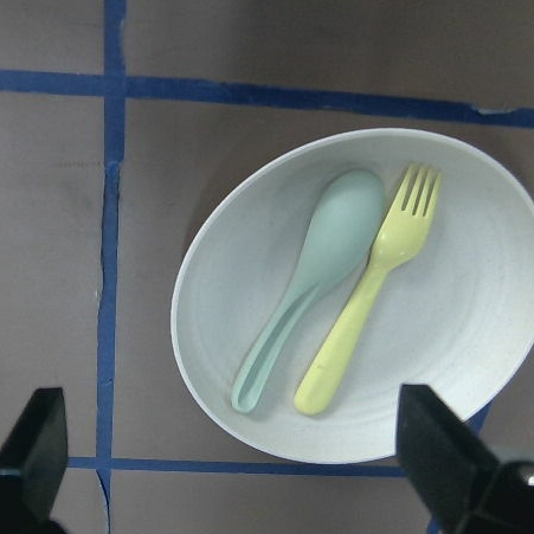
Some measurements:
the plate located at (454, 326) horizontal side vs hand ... right
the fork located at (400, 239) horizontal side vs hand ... right
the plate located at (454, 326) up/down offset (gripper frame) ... down 30mm
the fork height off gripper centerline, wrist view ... up 25mm
